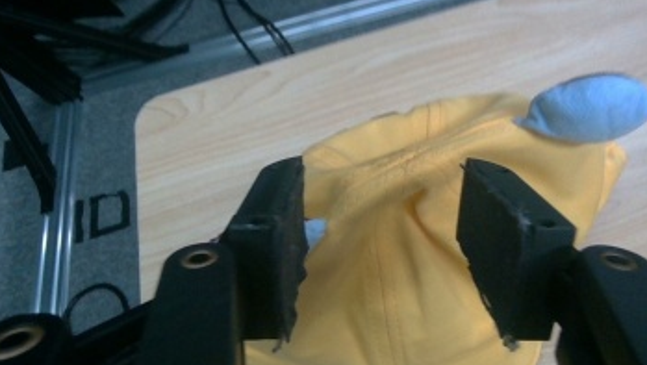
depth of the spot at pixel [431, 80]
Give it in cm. approximately 30.4 cm
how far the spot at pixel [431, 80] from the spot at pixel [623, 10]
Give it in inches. approximately 6.3 in
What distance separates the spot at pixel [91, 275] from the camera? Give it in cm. approximately 96.7 cm
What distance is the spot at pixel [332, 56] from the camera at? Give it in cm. approximately 33.0 cm
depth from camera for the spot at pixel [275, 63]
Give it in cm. approximately 33.8 cm
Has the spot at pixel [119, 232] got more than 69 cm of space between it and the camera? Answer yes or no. yes
